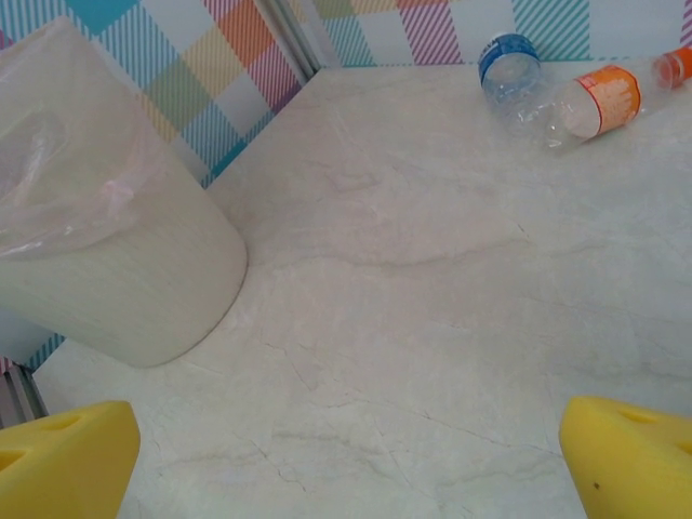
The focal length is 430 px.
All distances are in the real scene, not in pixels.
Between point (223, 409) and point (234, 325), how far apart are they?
0.098 meters

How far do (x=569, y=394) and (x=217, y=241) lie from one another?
0.382m

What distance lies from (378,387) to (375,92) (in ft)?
1.579

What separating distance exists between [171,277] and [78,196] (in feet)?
0.407

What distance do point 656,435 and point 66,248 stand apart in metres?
0.421

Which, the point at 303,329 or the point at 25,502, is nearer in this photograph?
the point at 25,502

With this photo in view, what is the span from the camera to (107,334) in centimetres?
45.2

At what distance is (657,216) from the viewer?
0.344 metres

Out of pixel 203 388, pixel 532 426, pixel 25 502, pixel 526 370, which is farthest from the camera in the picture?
pixel 203 388

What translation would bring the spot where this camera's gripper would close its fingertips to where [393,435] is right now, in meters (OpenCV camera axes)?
(0.039, 0.101, 0.238)

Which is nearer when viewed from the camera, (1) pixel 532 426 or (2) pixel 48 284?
(1) pixel 532 426

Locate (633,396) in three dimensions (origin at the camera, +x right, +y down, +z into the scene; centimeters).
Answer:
(19.3, 8.9, 27.7)

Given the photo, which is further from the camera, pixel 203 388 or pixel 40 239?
pixel 203 388

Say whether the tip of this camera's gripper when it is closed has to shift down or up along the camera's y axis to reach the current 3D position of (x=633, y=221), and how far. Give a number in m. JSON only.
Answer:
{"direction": "up", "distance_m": 0.068}

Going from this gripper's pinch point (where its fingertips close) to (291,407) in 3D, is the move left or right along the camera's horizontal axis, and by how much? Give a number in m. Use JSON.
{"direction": "left", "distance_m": 0.047}

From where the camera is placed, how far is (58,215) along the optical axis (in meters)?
0.354

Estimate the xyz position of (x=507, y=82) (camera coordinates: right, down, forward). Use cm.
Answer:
(18.7, -20.0, 47.4)

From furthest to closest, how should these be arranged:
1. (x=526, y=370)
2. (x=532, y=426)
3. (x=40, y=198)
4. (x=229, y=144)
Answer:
(x=229, y=144), (x=40, y=198), (x=526, y=370), (x=532, y=426)

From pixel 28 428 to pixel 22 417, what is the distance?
61.9 cm

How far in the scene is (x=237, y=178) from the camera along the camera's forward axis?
0.687 m

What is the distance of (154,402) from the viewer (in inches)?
18.35

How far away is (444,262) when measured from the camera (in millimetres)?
410

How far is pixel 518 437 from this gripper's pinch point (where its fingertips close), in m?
0.249

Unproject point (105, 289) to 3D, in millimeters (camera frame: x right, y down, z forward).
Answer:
(-228, 27, 409)

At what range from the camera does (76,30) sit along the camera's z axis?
0.359 metres

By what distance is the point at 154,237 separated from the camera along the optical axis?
0.423 m

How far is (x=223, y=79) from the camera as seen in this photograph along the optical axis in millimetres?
750
